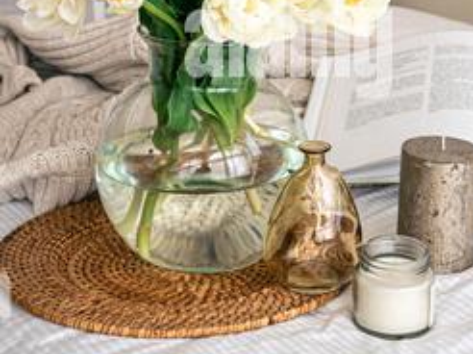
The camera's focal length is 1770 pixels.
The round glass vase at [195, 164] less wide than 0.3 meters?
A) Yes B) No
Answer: A
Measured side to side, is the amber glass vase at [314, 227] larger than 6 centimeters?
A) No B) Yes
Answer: B
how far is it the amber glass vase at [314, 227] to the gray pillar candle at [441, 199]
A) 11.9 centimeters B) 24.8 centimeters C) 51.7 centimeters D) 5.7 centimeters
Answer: A
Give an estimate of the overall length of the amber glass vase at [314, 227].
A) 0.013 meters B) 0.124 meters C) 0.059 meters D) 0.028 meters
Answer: B
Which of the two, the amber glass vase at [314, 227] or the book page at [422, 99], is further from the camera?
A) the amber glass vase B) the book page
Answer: B
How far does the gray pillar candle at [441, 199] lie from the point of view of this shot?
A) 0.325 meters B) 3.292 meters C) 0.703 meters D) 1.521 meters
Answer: D
